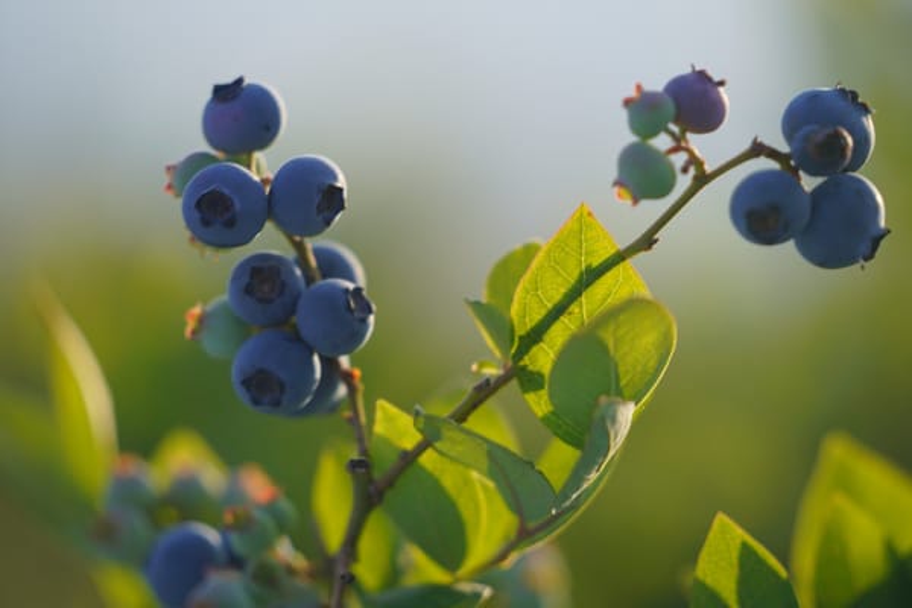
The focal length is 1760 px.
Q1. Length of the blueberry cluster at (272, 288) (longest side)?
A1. 56 mm.

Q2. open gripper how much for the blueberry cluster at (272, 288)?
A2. 28 mm.

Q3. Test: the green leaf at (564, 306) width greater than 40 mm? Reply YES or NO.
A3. NO.

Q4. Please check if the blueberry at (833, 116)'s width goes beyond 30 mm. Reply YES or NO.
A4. NO.

